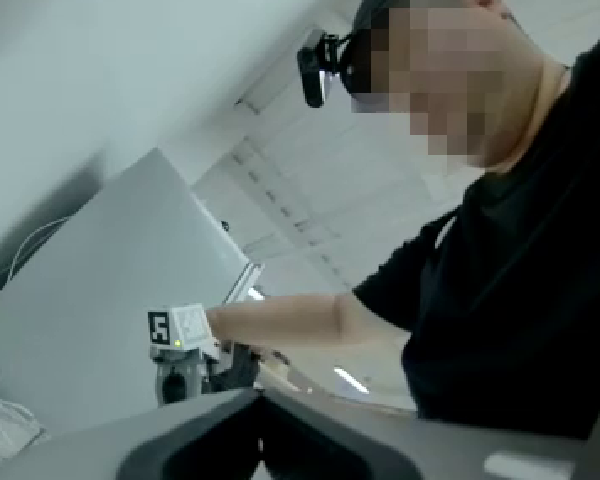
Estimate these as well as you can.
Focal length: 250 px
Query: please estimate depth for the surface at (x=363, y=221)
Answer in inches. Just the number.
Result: 86.2
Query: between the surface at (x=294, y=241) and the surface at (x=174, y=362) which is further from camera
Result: surface at (x=294, y=241)
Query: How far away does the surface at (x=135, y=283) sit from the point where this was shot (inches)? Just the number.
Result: 20.9
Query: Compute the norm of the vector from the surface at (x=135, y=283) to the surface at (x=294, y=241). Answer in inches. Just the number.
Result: 83.2
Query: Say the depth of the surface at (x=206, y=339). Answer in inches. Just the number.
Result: 13.5
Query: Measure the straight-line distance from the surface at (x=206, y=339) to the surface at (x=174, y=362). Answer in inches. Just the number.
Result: 2.4
